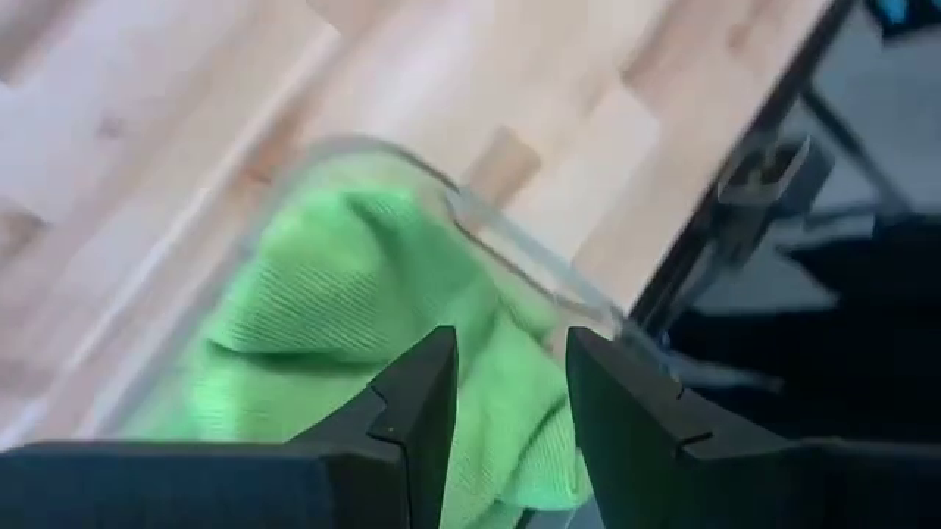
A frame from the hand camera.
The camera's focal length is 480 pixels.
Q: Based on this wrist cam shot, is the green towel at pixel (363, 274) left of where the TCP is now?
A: yes
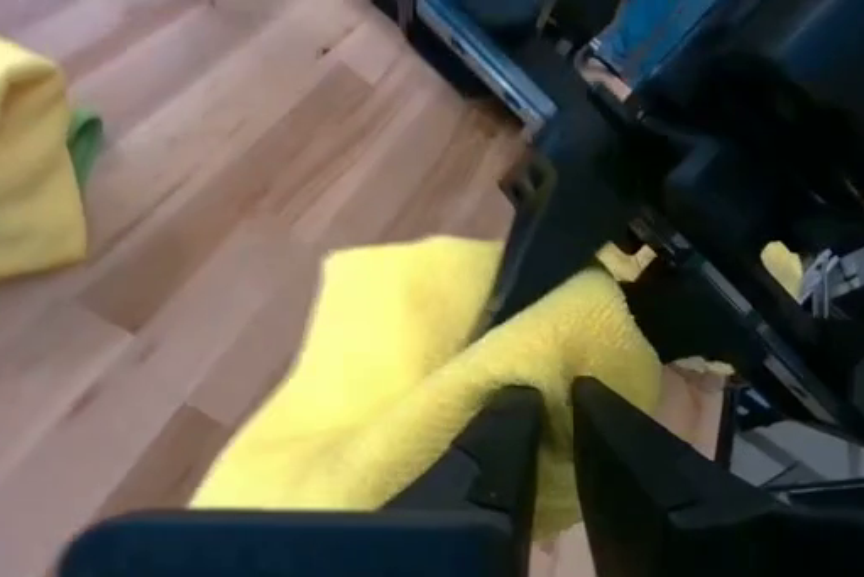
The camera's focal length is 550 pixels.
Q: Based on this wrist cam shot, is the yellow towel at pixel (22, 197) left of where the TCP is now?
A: yes
